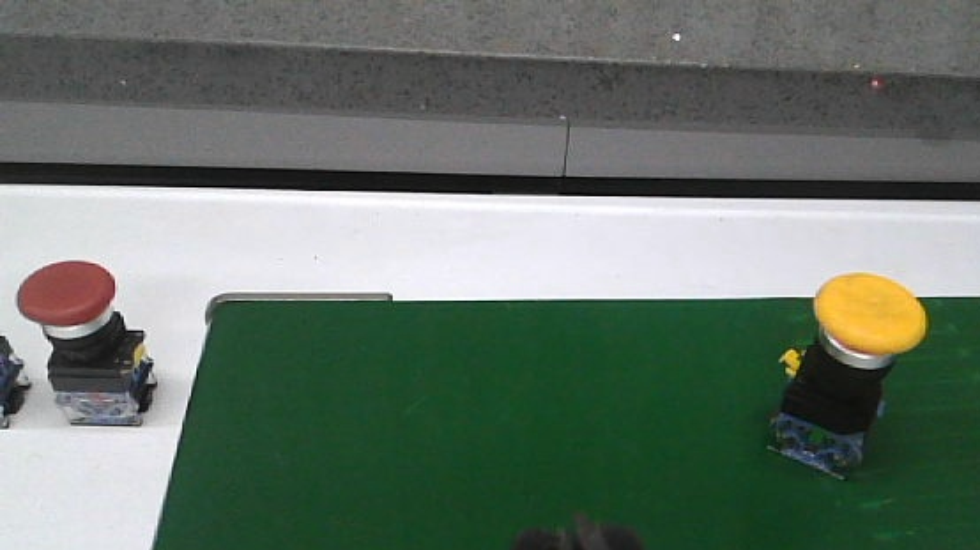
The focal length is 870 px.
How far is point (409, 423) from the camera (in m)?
0.35
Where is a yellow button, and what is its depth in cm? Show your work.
Position in the image: (867, 310)
Edges: (816, 313), (926, 313)
Span in pixels = 926 - 816 = 110 px
Actual span ≈ 3.8 cm
Depth = focal length * actual span / span in pixels = 870 * 3.8 / 110 = 30.1 cm
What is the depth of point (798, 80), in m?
0.53
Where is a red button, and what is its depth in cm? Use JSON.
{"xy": [64, 292], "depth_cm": 37.3}
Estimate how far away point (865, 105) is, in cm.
54.5
